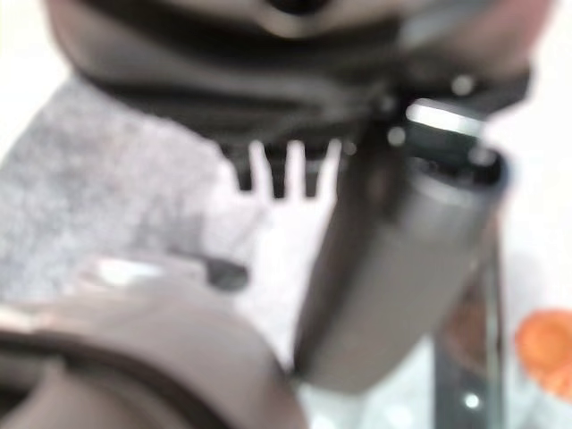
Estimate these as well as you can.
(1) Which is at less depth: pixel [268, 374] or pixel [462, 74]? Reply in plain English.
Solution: The nearer one is pixel [462, 74].
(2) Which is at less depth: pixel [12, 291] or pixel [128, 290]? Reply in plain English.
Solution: The nearer one is pixel [128, 290].
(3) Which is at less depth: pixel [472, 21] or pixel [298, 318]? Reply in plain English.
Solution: The nearer one is pixel [472, 21].
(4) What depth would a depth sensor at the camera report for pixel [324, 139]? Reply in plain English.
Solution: Its depth is about 3.1 inches.
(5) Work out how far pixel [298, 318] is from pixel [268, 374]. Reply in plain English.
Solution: 0.8 inches
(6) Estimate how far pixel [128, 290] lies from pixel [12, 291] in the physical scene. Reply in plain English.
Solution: I get 19.7 inches.
